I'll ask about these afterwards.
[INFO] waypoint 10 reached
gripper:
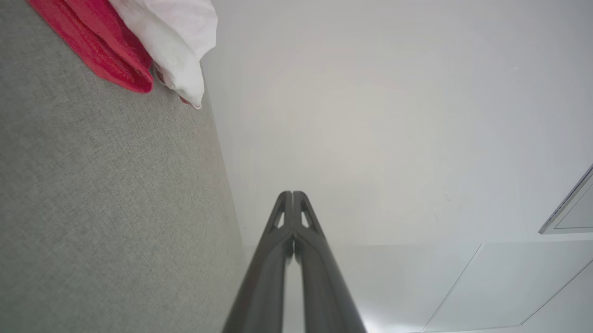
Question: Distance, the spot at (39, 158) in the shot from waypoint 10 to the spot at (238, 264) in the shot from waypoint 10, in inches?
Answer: 13.0 in.

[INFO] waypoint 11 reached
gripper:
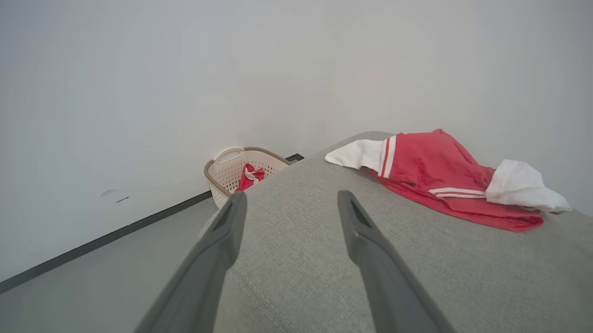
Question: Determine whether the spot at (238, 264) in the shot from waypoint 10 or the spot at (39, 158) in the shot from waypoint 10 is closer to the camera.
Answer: The spot at (39, 158) in the shot from waypoint 10.

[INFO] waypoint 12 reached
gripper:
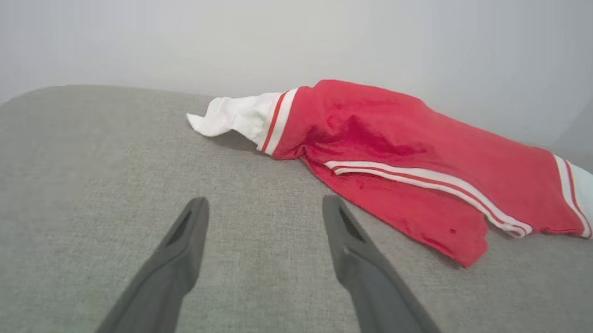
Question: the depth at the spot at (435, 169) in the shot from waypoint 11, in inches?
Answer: 13.0 in.

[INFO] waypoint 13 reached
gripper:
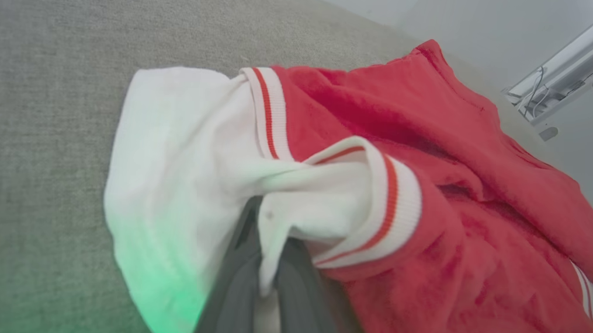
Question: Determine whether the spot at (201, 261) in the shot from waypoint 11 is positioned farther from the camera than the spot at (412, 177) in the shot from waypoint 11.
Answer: No.

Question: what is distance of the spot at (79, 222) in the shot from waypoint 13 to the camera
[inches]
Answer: 2.9 in.

